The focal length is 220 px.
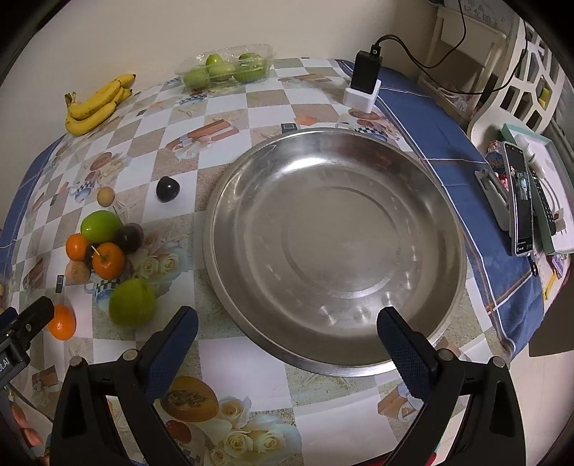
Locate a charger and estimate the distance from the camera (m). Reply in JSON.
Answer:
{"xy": [364, 81], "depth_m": 0.252}

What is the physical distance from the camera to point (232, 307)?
140mm

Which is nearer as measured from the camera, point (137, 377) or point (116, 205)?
point (137, 377)

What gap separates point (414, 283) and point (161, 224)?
26.0cm

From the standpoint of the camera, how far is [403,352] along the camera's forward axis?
2.97 inches

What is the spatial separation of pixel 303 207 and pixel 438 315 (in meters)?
0.159

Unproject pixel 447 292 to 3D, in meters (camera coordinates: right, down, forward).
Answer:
(0.141, 0.040, 0.151)

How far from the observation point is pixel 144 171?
9.39 inches

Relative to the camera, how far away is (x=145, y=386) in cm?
5.3

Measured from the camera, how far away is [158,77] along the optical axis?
364mm

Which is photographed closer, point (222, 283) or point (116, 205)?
point (222, 283)

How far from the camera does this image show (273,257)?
7.47 inches

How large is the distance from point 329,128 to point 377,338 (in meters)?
0.217

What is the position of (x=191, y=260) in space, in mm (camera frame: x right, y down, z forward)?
(-87, 12, 190)

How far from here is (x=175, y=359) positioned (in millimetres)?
78

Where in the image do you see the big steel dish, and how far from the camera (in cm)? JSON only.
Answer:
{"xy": [334, 247], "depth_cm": 19.5}

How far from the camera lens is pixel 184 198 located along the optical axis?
0.219 m

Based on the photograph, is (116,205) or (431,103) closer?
(116,205)
